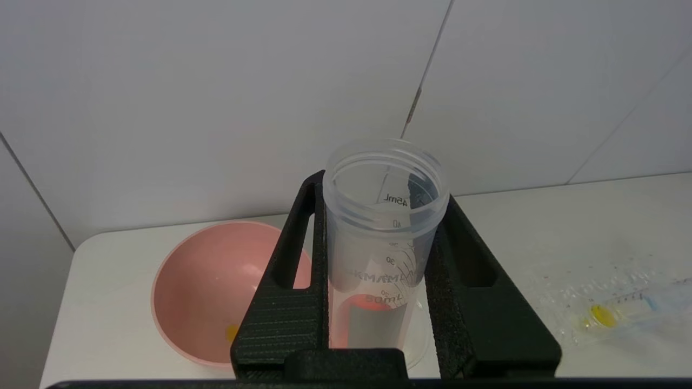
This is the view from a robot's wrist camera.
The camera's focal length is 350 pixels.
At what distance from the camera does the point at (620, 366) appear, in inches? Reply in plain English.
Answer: The point at (620, 366) lies at roughly 16.5 inches from the camera.
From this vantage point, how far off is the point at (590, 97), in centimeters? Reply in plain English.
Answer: Looking through the camera, the point at (590, 97) is about 48.9 centimeters away.
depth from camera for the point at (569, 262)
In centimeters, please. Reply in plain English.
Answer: In this image, the depth of the point at (569, 262) is roughly 51.8 centimeters.
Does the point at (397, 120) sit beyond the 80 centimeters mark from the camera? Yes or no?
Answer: no
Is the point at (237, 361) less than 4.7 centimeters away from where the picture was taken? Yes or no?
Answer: no
